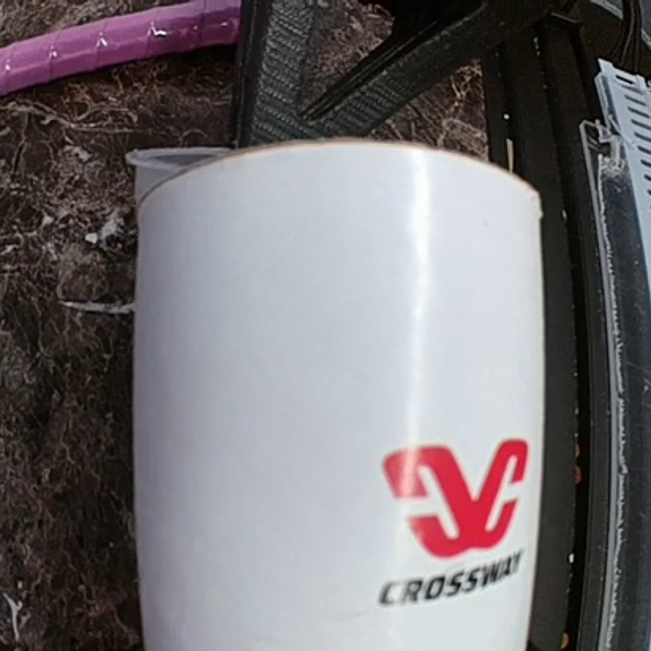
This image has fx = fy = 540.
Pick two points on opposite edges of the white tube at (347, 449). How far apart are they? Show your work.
Actual span ~ 5.1 cm
Endpoints: (136, 449), (541, 449)
Apparent span = 541 - 136 = 405 px
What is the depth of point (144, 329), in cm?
6.6
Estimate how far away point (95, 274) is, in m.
0.207
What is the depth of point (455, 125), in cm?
24.8
